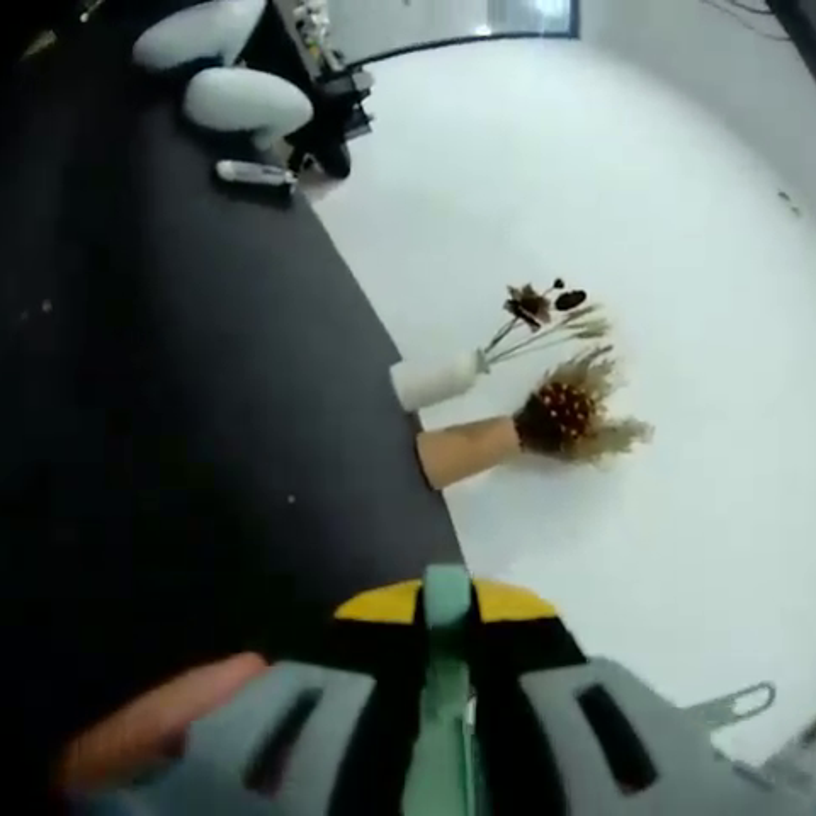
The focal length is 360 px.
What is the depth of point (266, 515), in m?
0.116
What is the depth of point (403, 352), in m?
0.697
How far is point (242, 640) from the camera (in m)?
0.077
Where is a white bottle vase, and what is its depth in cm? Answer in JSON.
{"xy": [422, 383], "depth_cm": 48.9}
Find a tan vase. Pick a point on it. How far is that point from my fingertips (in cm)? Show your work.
Where the fingertips would meet: pixel (441, 550), depth ≈ 12.4 cm
Tan vase: pixel (456, 451), depth ≈ 47.9 cm
Forward = object depth − fingertip depth = 47.9 − 12.4 = 35.5 cm
Right of the fingertips ≈ 1.4 cm
Down from the fingertips ≈ 0.2 cm
Straight-line distance = √(forward² + right² + down²) = √(35.5² + 1.4² + 0.2²) = 35.5 cm
